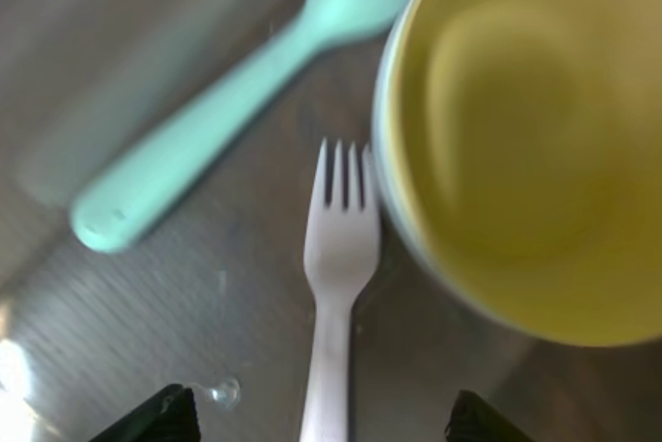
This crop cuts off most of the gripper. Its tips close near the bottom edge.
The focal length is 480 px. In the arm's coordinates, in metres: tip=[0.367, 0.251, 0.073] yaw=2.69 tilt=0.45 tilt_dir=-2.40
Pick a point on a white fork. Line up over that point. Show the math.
White fork: pixel (342, 238)
Spot straight below the gripper: (277, 344)
Error right in the image ≈ 0.021 m
Error up in the image ≈ 0.039 m
Image right, in the arm's axes = (cos(yaw), sin(yaw)) = (cos(2.69), sin(2.69)) = (-0.900, 0.436)
Image up, in the arm's axes = (-sin(yaw), cos(yaw)) = (-0.436, -0.900)
Move = error right × image right + error up × image up = 0.021 × (-0.900, 0.436) + 0.039 × (-0.436, -0.900) = (-0.036, -0.026) m
New position = tip + move = (0.367, 0.251) + (-0.036, -0.026) = (0.331, 0.225) m
Length of the move = √((-0.036)² + (-0.026)²) = 0.044 m
Lined up before moving (within 0.02 m)? 0.044 ≥ 0.02, so no
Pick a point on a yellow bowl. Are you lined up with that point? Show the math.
Yellow bowl: pixel (583, 109)
Spot straight below the gripper: (277, 344)
Error right in the image ≈ 0.099 m
Error up in the image ≈ 0.082 m
Image right, in the arm's axes = (cos(yaw), sin(yaw)) = (cos(2.69), sin(2.69)) = (-0.900, 0.436)
Image up, in the arm's axes = (-sin(yaw), cos(yaw)) = (-0.436, -0.900)
Move = error right × image right + error up × image up = 0.099 × (-0.900, 0.436) + 0.082 × (-0.436, -0.900) = (-0.125, -0.031) m
New position = tip + move = (0.367, 0.251) + (-0.125, -0.031) = (0.242, 0.220) m
Length of the move = √((-0.125)² + (-0.031)²) = 0.129 m
Lined up (within 0.02 m)? 0.129 ≥ 0.02, so no
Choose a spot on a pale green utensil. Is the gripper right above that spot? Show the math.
Pale green utensil: pixel (348, 12)
Spot straight below the gripper: (277, 344)
Error right in the image ≈ 0.023 m
Error up in the image ≈ 0.119 m
Image right, in the arm's axes = (cos(yaw), sin(yaw)) = (cos(2.69), sin(2.69)) = (-0.900, 0.436)
Image up, in the arm's axes = (-sin(yaw), cos(yaw)) = (-0.436, -0.900)
Move = error right × image right + error up × image up = 0.023 × (-0.900, 0.436) + 0.119 × (-0.436, -0.900) = (-0.073, -0.097) m
New position = tip + move = (0.367, 0.251) + (-0.073, -0.097) = (0.294, 0.154) m
Length of the move = √((-0.073)² + (-0.097)²) = 0.121 m
Lined up (within 0.02 m)? 0.121 ≥ 0.02, so no
